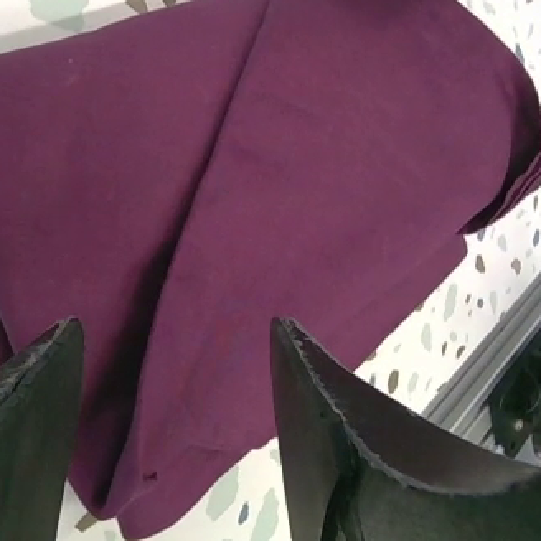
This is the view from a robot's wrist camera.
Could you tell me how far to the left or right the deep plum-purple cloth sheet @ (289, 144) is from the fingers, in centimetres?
3.9 cm to the right.
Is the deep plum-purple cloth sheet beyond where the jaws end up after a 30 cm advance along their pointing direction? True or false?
False.
